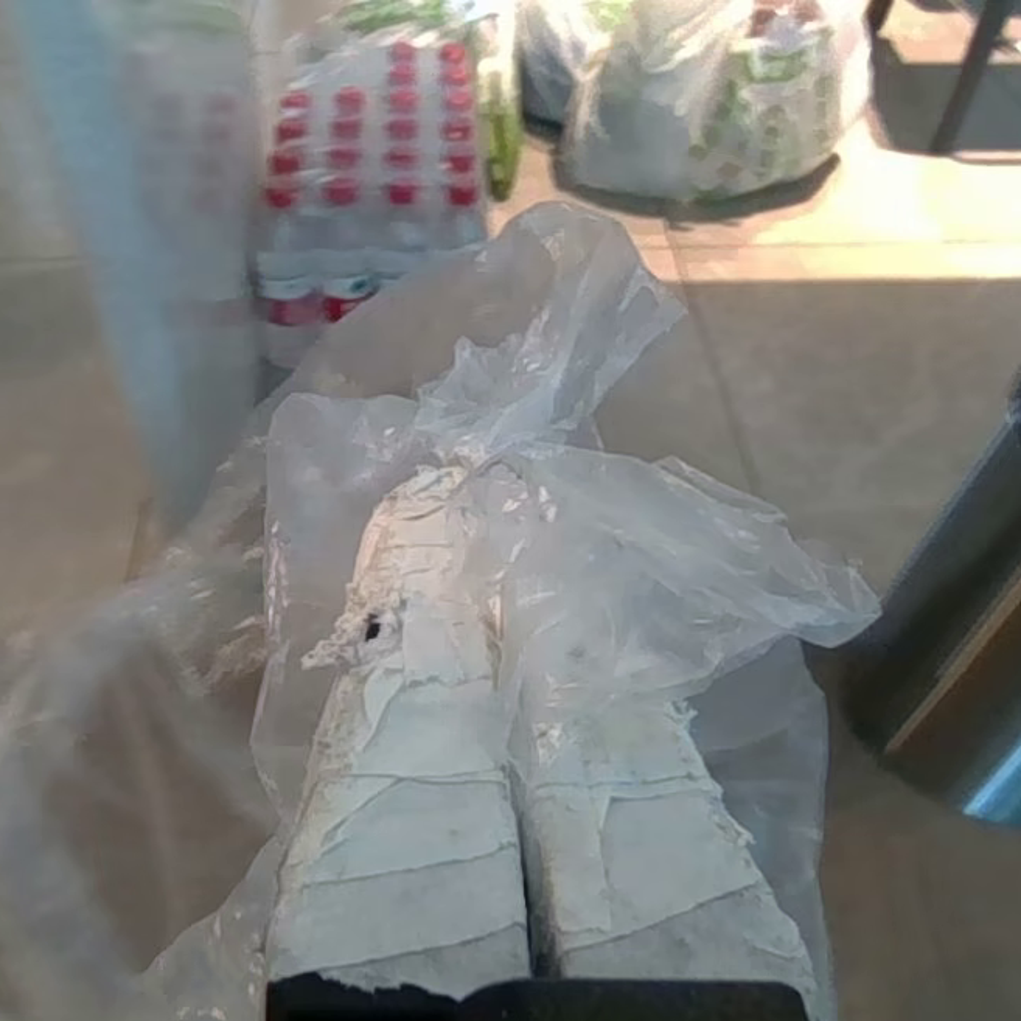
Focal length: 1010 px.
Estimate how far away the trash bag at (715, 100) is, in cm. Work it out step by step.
True size: about 38.3 cm
Endpoints: (572, 100), (866, 100)
Size in pixels = 866 - 572 = 294 px
Depth = focal length * true size / size in pixels = 1010 * 38.3 / 294 = 131.6 cm
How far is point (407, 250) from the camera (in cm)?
102.3
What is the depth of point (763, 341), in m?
1.156
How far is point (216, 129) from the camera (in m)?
0.849
